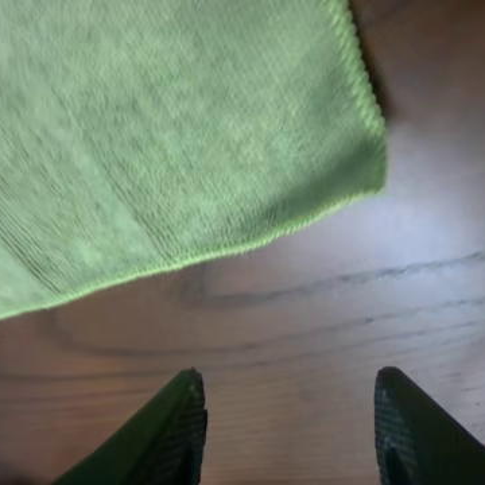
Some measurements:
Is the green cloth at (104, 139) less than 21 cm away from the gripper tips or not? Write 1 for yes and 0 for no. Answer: 1
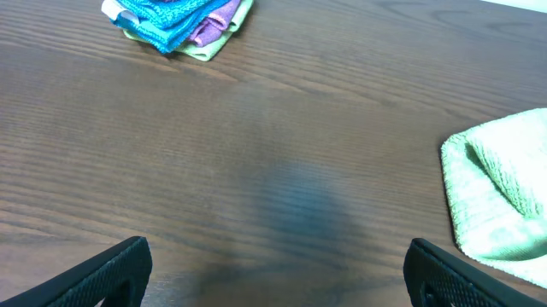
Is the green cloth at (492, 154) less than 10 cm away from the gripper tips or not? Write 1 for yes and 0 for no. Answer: 0
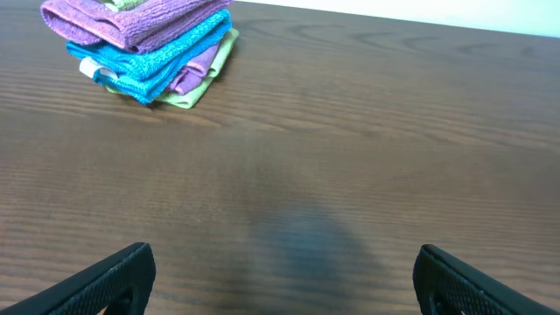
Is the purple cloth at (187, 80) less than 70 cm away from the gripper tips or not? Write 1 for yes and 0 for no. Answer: 1
